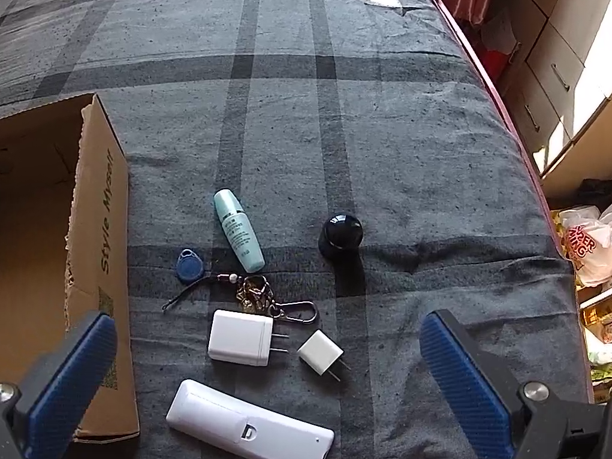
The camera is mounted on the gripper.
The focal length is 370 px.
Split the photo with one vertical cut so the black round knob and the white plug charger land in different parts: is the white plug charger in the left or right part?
left
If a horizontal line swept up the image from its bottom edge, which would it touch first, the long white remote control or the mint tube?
the long white remote control
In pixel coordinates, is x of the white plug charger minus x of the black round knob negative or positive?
negative
